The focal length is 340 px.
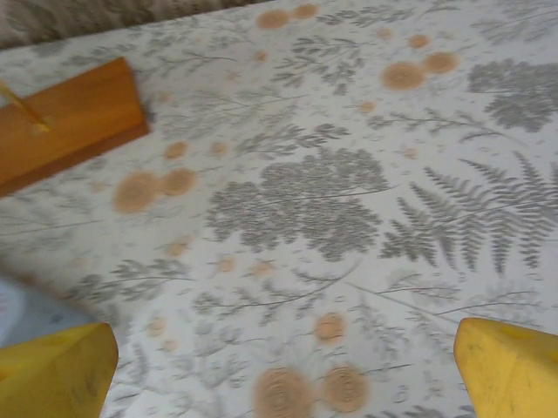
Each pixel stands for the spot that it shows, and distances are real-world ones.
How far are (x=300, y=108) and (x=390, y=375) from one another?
0.24 m

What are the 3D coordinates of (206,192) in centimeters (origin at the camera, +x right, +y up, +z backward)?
(-6.8, 1.4, -30.7)

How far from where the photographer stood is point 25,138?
1.160 ft

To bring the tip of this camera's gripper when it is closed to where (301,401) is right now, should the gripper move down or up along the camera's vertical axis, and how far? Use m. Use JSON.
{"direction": "down", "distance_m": 0.089}

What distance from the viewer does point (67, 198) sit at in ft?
1.08

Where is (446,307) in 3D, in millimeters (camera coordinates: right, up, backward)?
(113, -68, -231)

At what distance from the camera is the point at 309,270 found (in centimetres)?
25.8

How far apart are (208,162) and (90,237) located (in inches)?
4.95

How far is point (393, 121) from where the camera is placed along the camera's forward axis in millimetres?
313

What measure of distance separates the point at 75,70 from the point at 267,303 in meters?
0.40

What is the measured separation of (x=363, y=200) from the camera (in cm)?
27.9

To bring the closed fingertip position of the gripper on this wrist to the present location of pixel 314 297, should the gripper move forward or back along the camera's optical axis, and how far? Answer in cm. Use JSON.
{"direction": "forward", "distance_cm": 15.5}

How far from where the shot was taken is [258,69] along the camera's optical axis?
374 mm

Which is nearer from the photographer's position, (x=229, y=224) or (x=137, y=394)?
(x=137, y=394)

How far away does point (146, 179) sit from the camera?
32.5cm

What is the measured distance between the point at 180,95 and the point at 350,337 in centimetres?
30.2

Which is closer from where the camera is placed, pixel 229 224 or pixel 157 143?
pixel 229 224

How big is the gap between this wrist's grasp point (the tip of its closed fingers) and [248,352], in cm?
16.0

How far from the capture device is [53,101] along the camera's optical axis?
1.230 feet

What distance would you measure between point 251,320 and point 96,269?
0.14 metres

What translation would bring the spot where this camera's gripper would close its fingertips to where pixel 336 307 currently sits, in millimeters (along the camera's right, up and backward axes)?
(38, -35, -149)

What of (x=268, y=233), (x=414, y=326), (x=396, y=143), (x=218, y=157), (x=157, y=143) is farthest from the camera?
(x=157, y=143)

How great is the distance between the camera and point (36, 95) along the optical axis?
385 millimetres

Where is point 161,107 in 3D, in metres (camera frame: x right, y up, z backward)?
(-0.131, 0.111, -0.370)

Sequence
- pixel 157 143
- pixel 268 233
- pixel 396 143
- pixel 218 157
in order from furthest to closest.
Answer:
pixel 157 143 → pixel 218 157 → pixel 396 143 → pixel 268 233

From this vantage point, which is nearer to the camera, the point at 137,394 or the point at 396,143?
the point at 137,394
